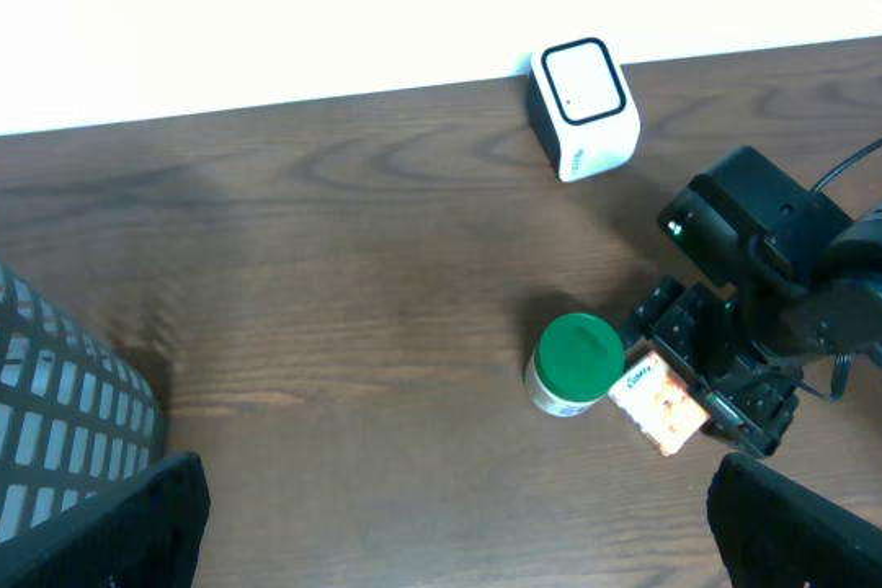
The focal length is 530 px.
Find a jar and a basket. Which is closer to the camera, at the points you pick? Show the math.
Jar: pixel (575, 366), depth ≈ 40.5 cm
Basket: pixel (46, 422), depth ≈ 28.8 cm
Depths: 28.8 < 40.5
Closer: basket
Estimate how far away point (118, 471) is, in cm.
36.2
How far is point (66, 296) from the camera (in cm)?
51.6
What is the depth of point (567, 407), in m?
0.426
